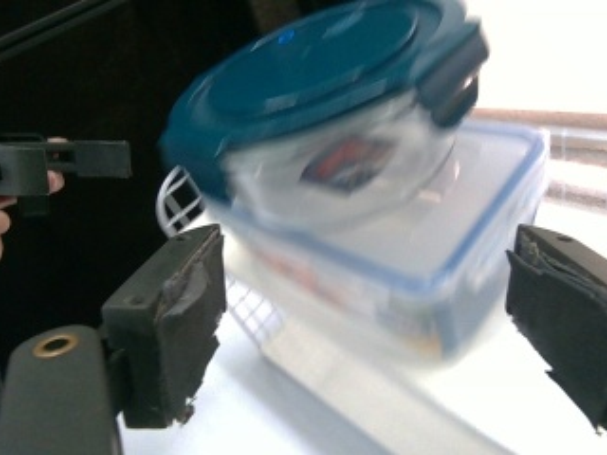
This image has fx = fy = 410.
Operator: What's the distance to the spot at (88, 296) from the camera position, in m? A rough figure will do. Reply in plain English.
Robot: The spot at (88, 296) has a depth from the camera of 1.23 m.
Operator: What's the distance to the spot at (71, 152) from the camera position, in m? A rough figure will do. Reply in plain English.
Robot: The spot at (71, 152) has a depth from the camera of 0.29 m.
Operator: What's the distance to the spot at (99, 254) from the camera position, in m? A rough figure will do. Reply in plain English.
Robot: The spot at (99, 254) has a depth from the camera of 1.21 m.
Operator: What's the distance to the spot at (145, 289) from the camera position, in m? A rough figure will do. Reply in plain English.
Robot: The spot at (145, 289) has a depth from the camera of 0.07 m.
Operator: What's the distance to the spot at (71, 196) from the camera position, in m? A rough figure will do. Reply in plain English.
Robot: The spot at (71, 196) has a depth from the camera of 1.12 m.
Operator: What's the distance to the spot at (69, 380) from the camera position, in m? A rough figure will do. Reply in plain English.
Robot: The spot at (69, 380) has a depth from the camera of 0.06 m.
